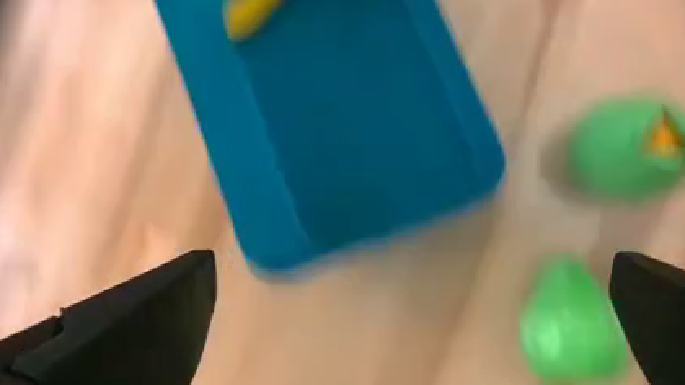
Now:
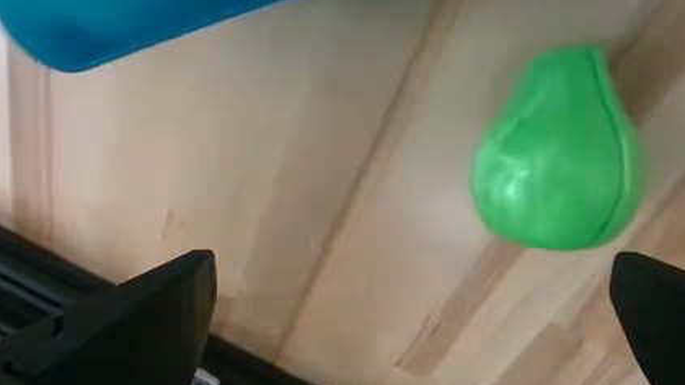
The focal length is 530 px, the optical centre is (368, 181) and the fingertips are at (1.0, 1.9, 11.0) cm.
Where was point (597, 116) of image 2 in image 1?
[589, 288]
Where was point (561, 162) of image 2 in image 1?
[575, 319]
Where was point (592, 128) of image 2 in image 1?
[588, 296]
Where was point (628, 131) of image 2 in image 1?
[609, 298]
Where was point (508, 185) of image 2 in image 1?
[548, 332]
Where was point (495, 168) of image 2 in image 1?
[538, 322]
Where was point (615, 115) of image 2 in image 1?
[599, 288]
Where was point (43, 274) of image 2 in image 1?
out of view
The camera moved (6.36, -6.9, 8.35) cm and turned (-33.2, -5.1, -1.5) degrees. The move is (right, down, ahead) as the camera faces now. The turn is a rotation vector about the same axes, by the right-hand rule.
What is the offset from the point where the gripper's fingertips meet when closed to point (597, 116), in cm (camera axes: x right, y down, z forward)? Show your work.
Match in image 1: (589, 288)
Lens distortion: small
Without the rotation = (589, 288) rotated by (33.2, 5.1, 1.5) degrees = (663, -26)
Shift in y = -26 - 116 = -142 px
Pixels from centre = -26 - 181 = -207 px
Depth = (focal length × move down - pixels from centre × move ahead) / shift = (530 × (-6.9) - (-207) × 8.35) / (-142) = (-3657 - (-1728.45)) / (-142) = -1928.55 / (-142) = 13.6 cm
Right of the camera = (x - centre x) × depth / focal length = (597 - 368) × 13.6 / 530 = 5.9 cm
Down from the camera = (y - centre y) × depth / focal length = (116 - 181) × 13.6 / 530 = -1.7 cm
Offset = (right, down, depth) - fingertips = (5.9, -1.7, 13.6) - (1.0, 1.9, 11.0) = (4.9, -3.6, 2.6) cm
Is that point where the fingertips would close? no
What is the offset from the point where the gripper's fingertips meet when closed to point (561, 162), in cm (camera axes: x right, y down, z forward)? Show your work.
Match in image 1: (575, 319)
Lens distortion: small
Without the rotation = (575, 319) rotated by (33.2, 5.1, 1.5) degrees = (637, 8)
Shift in y = 8 - 162 = -154 px
Pixels from centre = 8 - 181 = -173 px
Depth = (focal length × move down - pixels from centre × move ahead) / shift = (530 × (-6.9) - (-173) × 8.35) / (-154) = (-3657 - (-1444.55)) / (-154) = -2212.45 / (-154) = 14.4 cm
Right of the camera = (x - centre x) × depth / focal length = (561 - 368) × 14.4 / 530 = 5.2 cm
Down from the camera = (y - centre y) × depth / focal length = (162 - 181) × 14.4 / 530 = -0.5 cm
Offset = (right, down, depth) - fingertips = (5.2, -0.5, 14.4) - (1.0, 1.9, 11.0) = (4.2, -2.4, 3.4) cm
Is that point where the fingertips would close? no
